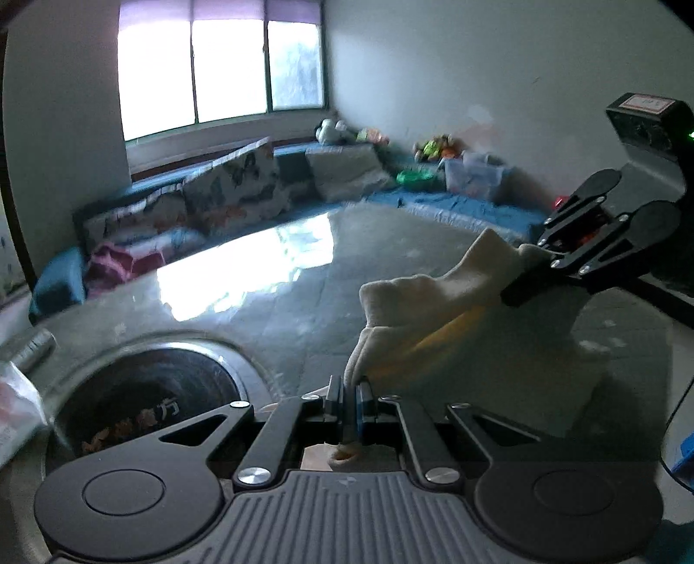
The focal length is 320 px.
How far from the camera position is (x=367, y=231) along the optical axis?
1.906ft

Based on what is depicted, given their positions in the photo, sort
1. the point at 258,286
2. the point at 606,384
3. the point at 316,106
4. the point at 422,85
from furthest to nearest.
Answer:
the point at 316,106 > the point at 422,85 > the point at 258,286 > the point at 606,384

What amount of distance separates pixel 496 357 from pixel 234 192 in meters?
1.84

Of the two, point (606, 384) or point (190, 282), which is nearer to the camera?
point (606, 384)

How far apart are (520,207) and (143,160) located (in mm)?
2696

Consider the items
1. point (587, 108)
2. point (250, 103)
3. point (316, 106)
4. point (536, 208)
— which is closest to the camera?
point (587, 108)

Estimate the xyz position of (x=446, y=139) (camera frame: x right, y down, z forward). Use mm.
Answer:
(708, -1217, 2073)

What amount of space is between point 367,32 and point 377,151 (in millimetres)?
1220

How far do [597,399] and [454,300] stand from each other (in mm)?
188

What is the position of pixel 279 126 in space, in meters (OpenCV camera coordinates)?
(-0.638, -1.624, 2.557)

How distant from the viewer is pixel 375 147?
2.38 meters

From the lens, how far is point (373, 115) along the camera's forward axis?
2.55 metres

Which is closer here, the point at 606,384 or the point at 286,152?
the point at 606,384

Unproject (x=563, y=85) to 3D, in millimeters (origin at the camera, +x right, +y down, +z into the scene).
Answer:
(1315, -1352, 1299)

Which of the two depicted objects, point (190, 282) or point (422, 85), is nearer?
point (190, 282)

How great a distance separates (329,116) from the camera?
2859 millimetres

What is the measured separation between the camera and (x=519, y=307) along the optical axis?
0.20m

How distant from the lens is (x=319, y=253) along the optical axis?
508mm

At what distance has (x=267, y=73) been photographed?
2.33m

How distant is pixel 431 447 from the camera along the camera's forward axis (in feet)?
0.24

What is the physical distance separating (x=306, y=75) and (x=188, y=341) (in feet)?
10.63

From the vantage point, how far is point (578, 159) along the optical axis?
58.04 inches

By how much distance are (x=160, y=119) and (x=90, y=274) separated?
5.389 ft
